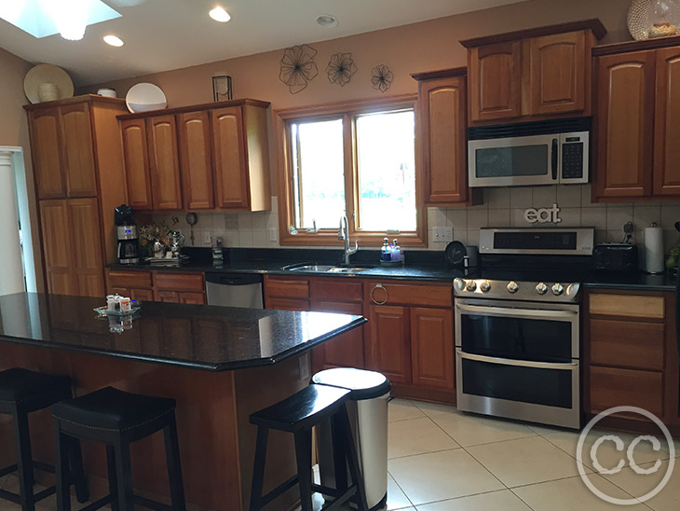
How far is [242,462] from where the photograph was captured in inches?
88.7

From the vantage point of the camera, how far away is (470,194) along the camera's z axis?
378cm

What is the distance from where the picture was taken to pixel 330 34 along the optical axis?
14.4ft

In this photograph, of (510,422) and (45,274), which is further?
(45,274)

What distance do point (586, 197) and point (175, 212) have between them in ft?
11.3

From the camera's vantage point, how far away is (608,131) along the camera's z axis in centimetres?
332

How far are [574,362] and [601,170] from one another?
1149mm

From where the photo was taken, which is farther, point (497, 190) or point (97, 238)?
point (97, 238)

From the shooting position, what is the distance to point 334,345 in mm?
4052

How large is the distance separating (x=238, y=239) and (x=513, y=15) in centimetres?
288

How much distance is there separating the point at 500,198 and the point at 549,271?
65cm

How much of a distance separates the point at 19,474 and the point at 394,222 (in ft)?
9.83

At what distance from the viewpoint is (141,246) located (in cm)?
539

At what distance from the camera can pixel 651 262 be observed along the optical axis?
134 inches

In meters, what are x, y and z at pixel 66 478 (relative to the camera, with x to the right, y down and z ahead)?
(-1.09, 0.89, 2.26)

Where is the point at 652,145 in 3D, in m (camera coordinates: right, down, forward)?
(1.79, -0.63, 3.24)

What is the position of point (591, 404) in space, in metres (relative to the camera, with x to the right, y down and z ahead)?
(1.45, 0.86, 3.26)

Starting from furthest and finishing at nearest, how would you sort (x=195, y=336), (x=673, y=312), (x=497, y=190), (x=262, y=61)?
(x=262, y=61) > (x=497, y=190) > (x=673, y=312) > (x=195, y=336)

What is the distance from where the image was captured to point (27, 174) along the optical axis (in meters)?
5.35

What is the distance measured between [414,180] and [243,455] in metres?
2.67

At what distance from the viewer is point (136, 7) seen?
14.0 feet

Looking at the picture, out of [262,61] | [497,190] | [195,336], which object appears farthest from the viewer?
[262,61]
